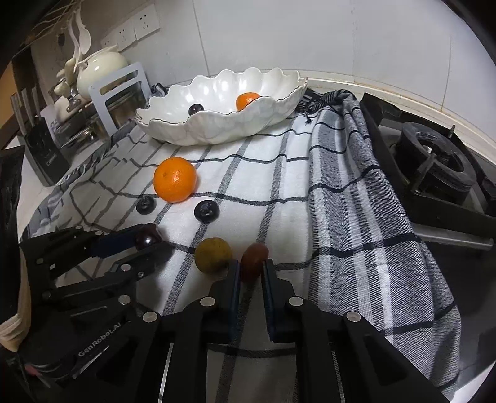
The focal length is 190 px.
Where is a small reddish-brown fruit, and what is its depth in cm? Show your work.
Location: (253, 259)
Edge pixels: (243, 282), (261, 243)
Size in the image = sqrt((261 - 243)**2 + (282 - 243)**2) = 43 px
Real size ~ 3.0 cm
Distance = focal length * real size / size in the image = 190 * 3.0 / 43 = 13.3 cm
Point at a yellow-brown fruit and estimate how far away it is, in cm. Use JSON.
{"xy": [212, 255], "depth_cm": 12.6}
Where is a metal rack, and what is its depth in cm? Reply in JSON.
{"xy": [118, 93], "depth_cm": 31.1}
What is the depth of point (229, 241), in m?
0.153
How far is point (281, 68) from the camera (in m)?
0.325
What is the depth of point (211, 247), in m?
0.129
